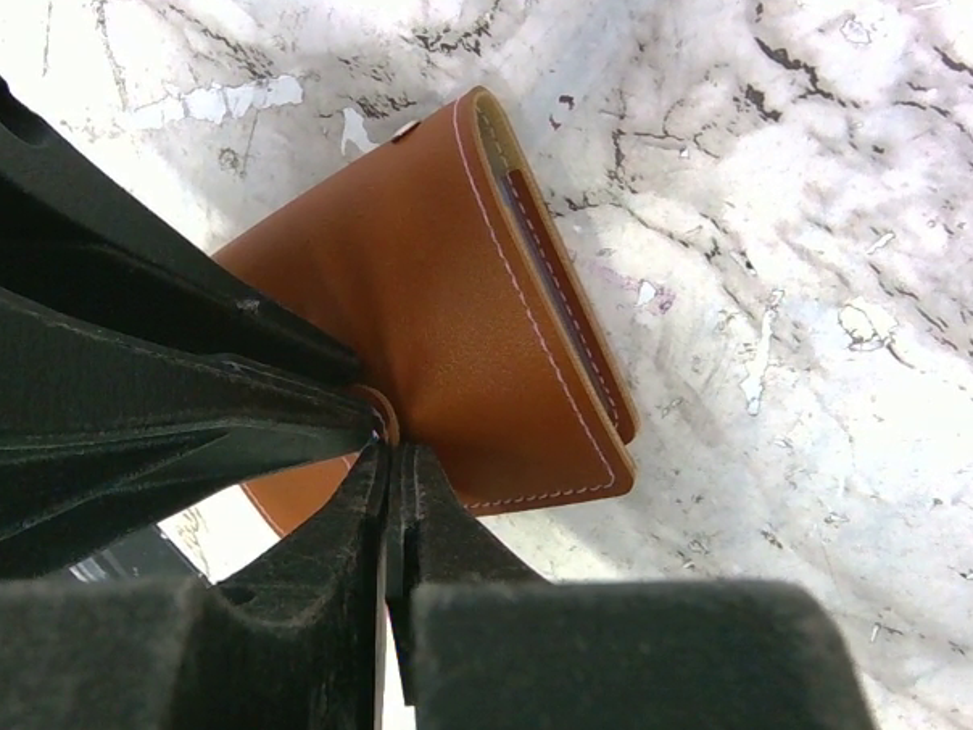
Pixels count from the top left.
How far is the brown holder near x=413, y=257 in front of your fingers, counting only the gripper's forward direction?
0.017 m more.
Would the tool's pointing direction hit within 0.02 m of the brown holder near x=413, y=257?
No
